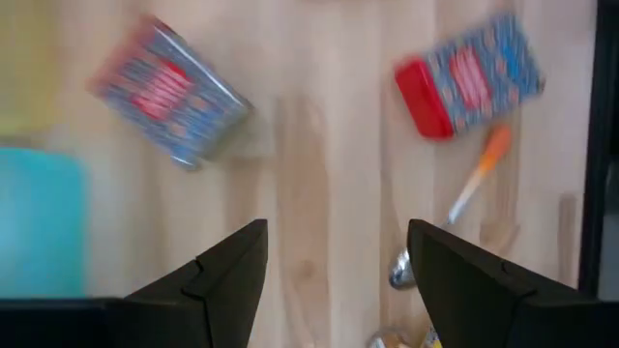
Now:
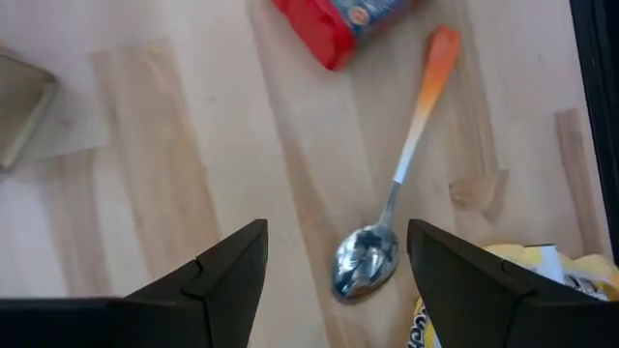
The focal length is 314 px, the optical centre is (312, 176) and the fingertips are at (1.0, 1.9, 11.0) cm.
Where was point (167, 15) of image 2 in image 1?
[328, 83]
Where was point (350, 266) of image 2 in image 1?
[404, 267]
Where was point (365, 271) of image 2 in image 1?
[411, 271]
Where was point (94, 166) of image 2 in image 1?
[261, 167]
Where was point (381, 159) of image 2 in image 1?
[441, 201]
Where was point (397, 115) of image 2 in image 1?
[459, 175]
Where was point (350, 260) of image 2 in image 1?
[405, 263]
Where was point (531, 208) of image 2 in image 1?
[530, 254]
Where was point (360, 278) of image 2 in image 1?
[410, 275]
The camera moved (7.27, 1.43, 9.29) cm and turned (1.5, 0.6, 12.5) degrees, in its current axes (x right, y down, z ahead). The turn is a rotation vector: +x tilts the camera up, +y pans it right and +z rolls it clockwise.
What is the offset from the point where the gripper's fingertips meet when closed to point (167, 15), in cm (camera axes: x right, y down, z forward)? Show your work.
Match in image 1: (328, 83)
Lens distortion: small
With the camera's turn undone = (328, 83) rotated by (-1.5, -0.6, -12.5) degrees = (305, 91)
Disparity in x = 305 − 167 = 138 px
Pixels from centre = 305 − 312 = -7 px
Depth = (focal length × move right − pixels from centre × move ahead) ÷ disparity = (314 × 7.27 − (-7) × 9.29) ÷ 138 = (2282.78 − (-65.03)) ÷ 138 = 2347.81 ÷ 138 = 17.0 cm
Right of the camera = (x − centre x) × depth ÷ focal length = (167 − 312) × 17.0 ÷ 314 = -7.9 cm
Down from the camera = (y − centre y) × depth ÷ focal length = (15 − 176) × 17.0 ÷ 314 = -8.7 cm
From the fingertips = (right, down, depth) − fingertips = (-7.9, -8.7, 17.0) − (1.0, 1.9, 11.0) = (-8.9, -10.6, 6.0) cm
If I closed now, would that point be between the fingertips? no
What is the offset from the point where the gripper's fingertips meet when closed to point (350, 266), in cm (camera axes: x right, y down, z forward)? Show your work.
Match in image 1: (404, 267)
Lens distortion: small
With the camera's turn undone = (404, 267) rotated by (-1.5, -0.6, -12.5) degrees = (420, 254)
Disparity in x = 420 − 350 = 70 px
Pixels from centre = 420 − 312 = 108 px
Depth = (focal length × move right − pixels from centre × move ahead) ÷ disparity = (314 × 7.27 − 108 × 9.29) ÷ 70 = (2282.78 − 1003.32) ÷ 70 = 1279.46 ÷ 70 = 18.3 cm
Right of the camera = (x − centre x) × depth ÷ focal length = (350 − 312) × 18.3 ÷ 314 = 2.2 cm
Down from the camera = (y − centre y) × depth ÷ focal length = (266 − 176) × 18.3 ÷ 314 = 5.2 cm
From the fingertips = (right, down, depth) − fingertips = (2.2, 5.2, 18.3) − (1.0, 1.9, 11.0) = (1.2, 3.3, 7.3) cm
If I closed now, would that point be between the fingertips? no
